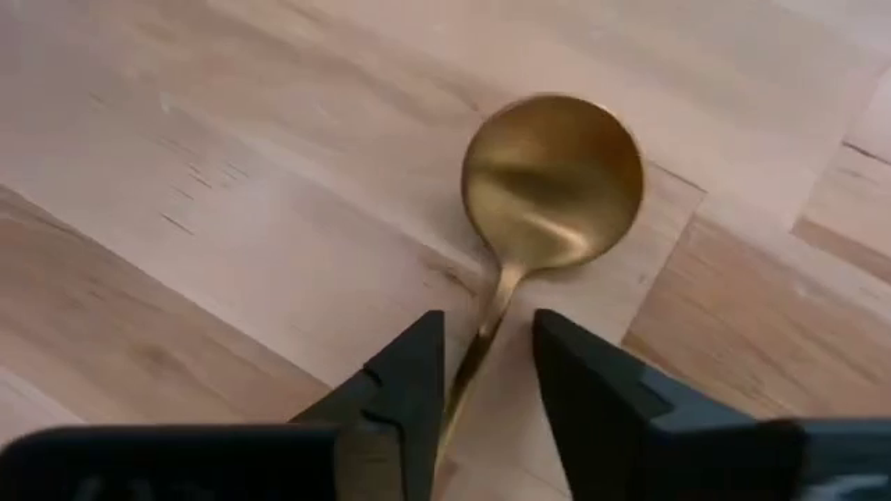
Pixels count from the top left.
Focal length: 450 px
By how much, and which way, is the shiny spoon located at (552, 176) off to the side of the gripper, in inches?
right by 0.5 inches
What's the range from the camera to the slim spoon handle located at (511, 273), in inches?
around 4.2 inches
